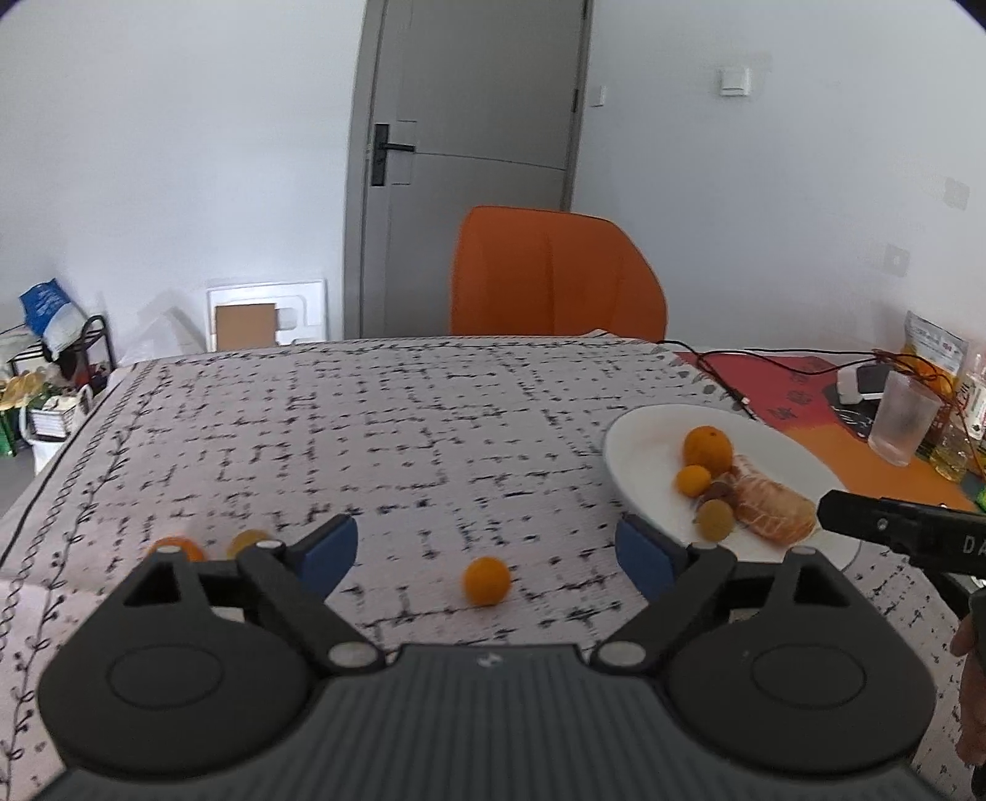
- Determine the physical width of the small orange fruit @ (487,577).
- 2.4 centimetres
- Tell me: the small orange fruit @ (487,577) or the black-and-white patterned cloth, which is nearer the camera?
- the small orange fruit
- Give me the direct distance from the black-and-white patterned cloth @ (460,451) to the small orange fruit @ (487,577).
- 13.2 centimetres
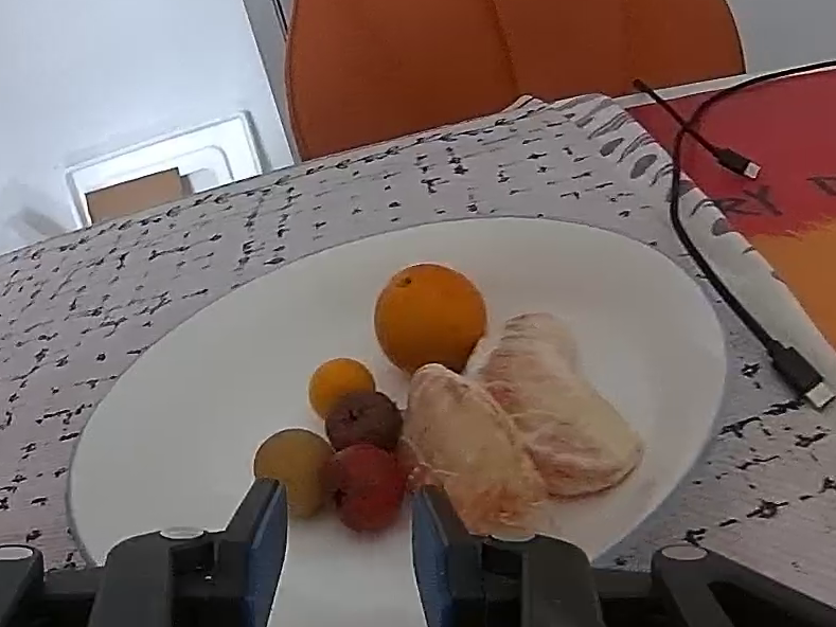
- Tell me: the small orange @ (431,316) or the yellow-green fruit @ (297,454), which is nearer the camera?
- the yellow-green fruit
- Give me the direct distance from the small orange @ (431,316) to the white plate @ (166,450).
- 10.1 centimetres
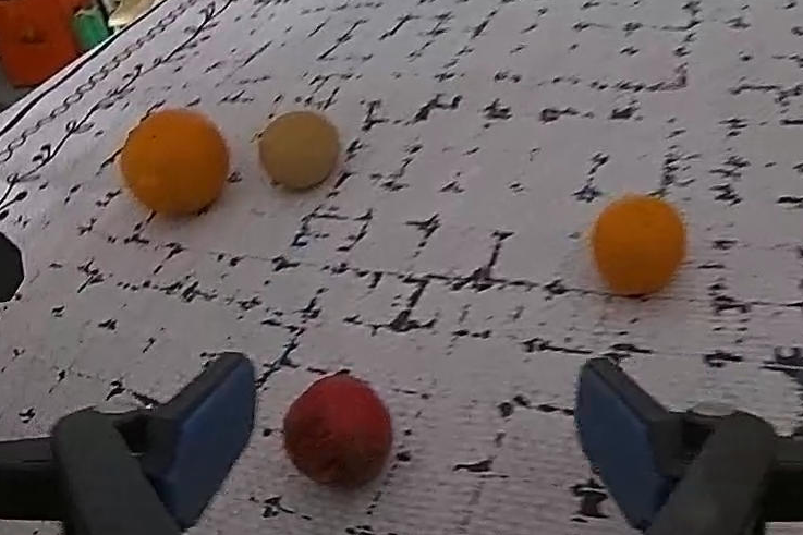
- Tell me: the red fruit @ (338,433) or the small orange fruit @ (174,161), which is nearer the camera?
- the red fruit
- Give me the direct distance from the small orange fruit @ (174,161) to the red fruit @ (338,433).
- 13.5 centimetres
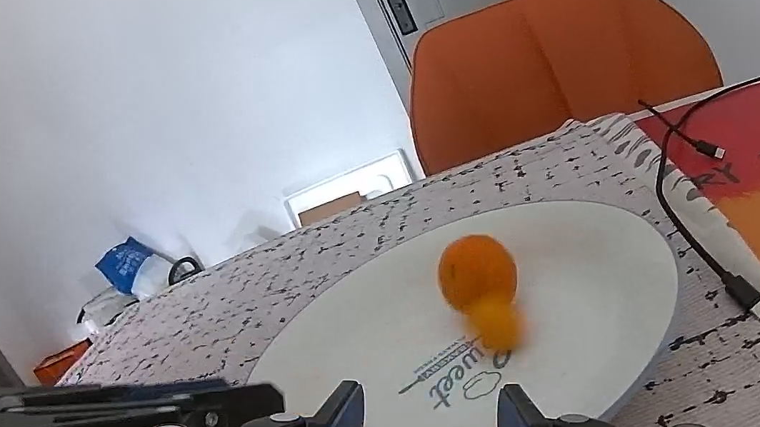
- Give me the direct distance from the white plate @ (597,296) to the small orange @ (478,268).
- 6.1 centimetres
